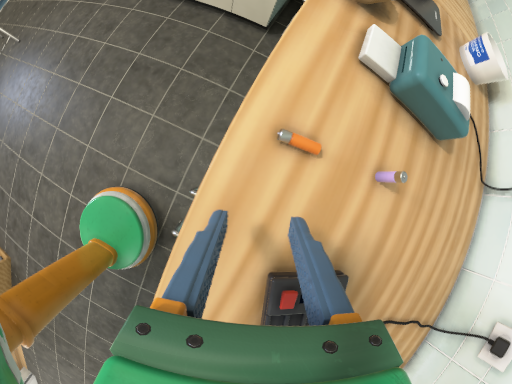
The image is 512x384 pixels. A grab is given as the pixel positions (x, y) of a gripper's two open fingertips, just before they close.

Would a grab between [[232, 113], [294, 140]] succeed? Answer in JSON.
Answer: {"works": false, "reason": "finger_hits_object"}

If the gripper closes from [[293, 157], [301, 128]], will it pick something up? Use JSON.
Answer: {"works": true}

